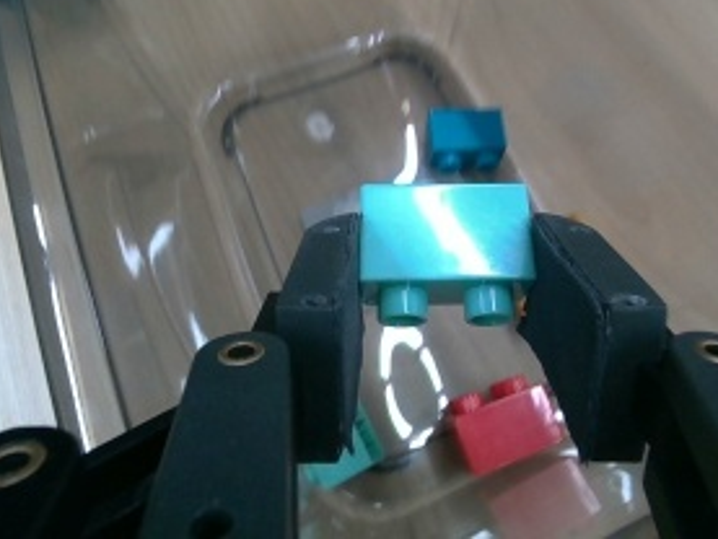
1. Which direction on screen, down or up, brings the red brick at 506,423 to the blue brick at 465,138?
up
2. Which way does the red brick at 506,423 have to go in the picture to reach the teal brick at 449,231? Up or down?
up
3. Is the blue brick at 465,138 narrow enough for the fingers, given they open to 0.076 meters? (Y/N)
Y.
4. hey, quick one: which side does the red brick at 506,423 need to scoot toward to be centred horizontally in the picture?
left
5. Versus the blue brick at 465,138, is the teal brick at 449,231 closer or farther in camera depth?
closer
